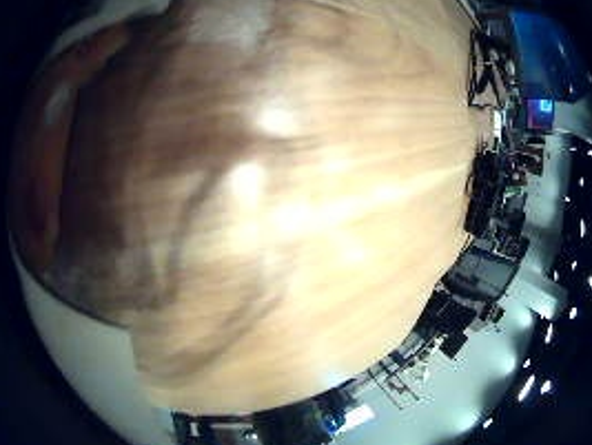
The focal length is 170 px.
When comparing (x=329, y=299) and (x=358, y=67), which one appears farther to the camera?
(x=329, y=299)

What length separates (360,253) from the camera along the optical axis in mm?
74

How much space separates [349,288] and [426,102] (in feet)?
0.344

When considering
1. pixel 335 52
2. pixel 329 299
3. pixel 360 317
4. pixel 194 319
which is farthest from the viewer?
pixel 360 317

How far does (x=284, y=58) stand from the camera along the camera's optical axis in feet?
0.107

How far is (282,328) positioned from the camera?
7.9cm

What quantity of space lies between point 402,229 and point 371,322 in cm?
8.4

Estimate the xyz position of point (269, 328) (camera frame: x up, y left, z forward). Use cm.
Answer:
(-5.2, 1.3, 7.6)

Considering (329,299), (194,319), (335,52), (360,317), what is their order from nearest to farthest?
(335,52) < (194,319) < (329,299) < (360,317)

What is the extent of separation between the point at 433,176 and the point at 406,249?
0.155 feet

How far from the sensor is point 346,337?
4.43 inches

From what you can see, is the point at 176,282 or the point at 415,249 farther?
the point at 415,249

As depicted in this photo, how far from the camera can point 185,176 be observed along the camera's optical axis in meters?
0.039

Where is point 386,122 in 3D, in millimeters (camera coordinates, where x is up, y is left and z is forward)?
(38, -36, 51)

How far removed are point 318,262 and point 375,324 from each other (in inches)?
4.28

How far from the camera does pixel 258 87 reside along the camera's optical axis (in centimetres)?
3.5

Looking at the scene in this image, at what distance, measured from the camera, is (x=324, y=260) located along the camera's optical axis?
0.068 metres

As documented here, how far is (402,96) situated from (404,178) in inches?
1.49

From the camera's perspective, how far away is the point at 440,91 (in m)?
0.054

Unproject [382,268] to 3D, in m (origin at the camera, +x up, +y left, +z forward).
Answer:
(-0.028, -0.048, 0.088)

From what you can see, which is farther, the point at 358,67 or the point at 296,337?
the point at 296,337

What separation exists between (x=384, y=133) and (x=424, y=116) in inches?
1.33

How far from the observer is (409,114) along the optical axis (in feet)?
0.174
